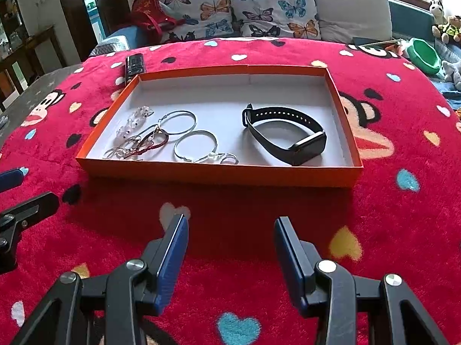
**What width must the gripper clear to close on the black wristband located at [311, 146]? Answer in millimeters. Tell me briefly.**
97 mm or so.

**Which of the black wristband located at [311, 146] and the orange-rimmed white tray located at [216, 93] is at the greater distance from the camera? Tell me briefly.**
The farther one is the orange-rimmed white tray.

